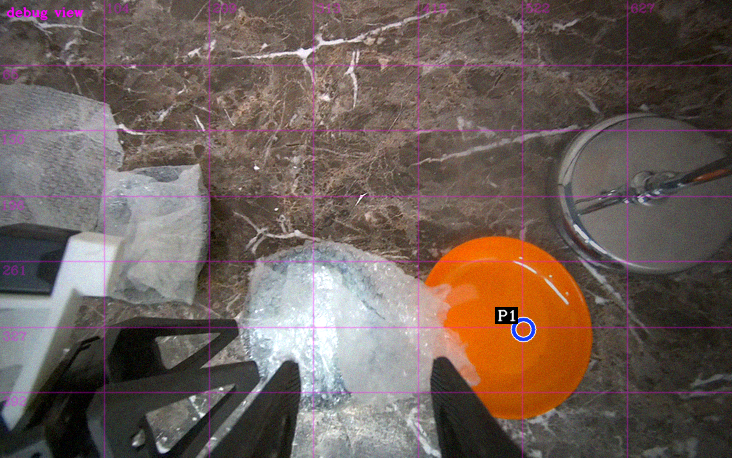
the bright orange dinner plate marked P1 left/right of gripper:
right
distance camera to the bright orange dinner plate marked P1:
25 cm
